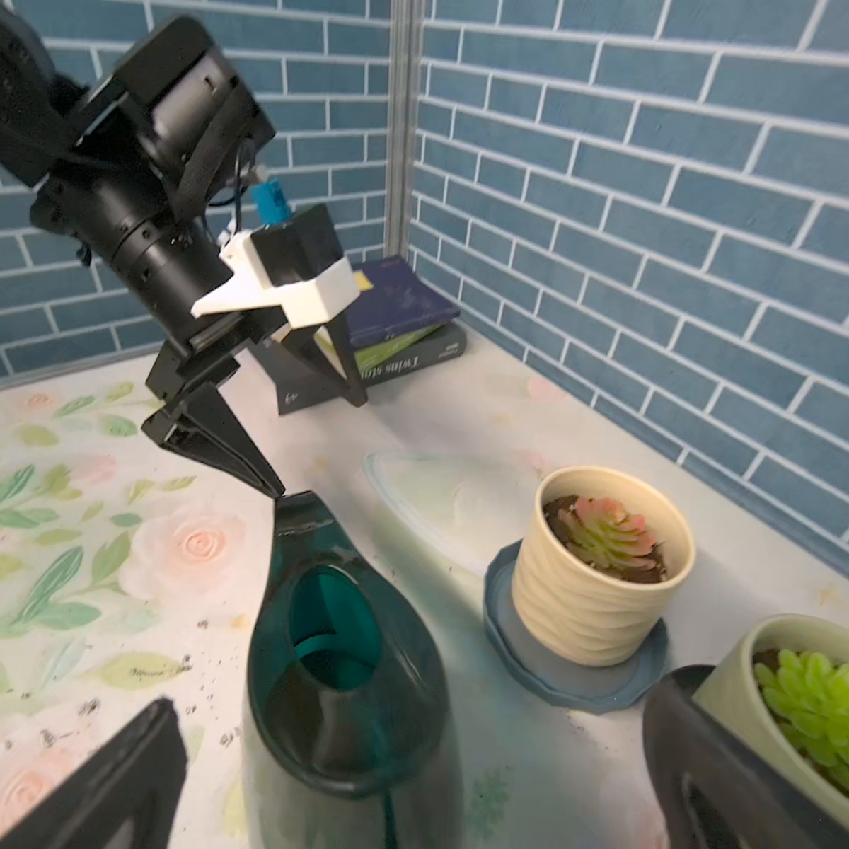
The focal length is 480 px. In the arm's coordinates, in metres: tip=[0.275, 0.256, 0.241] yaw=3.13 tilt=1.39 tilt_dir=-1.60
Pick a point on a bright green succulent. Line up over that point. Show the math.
Bright green succulent: at (841, 723)
Where the gripper would land: below the image
Offset right in the image ≈ 0.233 m
Offset up in the image ≈ 0.068 m
Image right, in the arm's axes = (cos(yaw), sin(yaw)) = (cos(3.13), sin(3.13)) = (-1.000, 0.012)
Image up, in the arm's axes = (-sin(yaw), cos(yaw)) = (-0.012, -1.000)
Move = offset right × image right + offset up × image up = 0.233 × (-1.000, 0.012) + 0.068 × (-0.012, -1.000) = (-0.234, -0.065) m
New position = tip + move = (0.275, 0.256) + (-0.234, -0.065) = (0.041, 0.191) m
Distance to move = √((-0.234)² + (-0.065)²) = 0.243 m
Lined up to begin with (within 0.02 m)? 0.243 ≥ 0.02, so no
